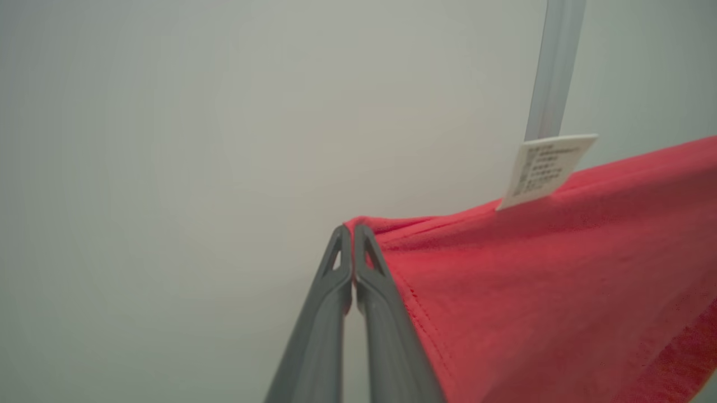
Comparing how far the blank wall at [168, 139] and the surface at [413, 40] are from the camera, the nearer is the blank wall at [168, 139].
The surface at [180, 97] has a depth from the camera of 24.9 cm.
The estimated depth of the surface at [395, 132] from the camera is 33.1 cm.
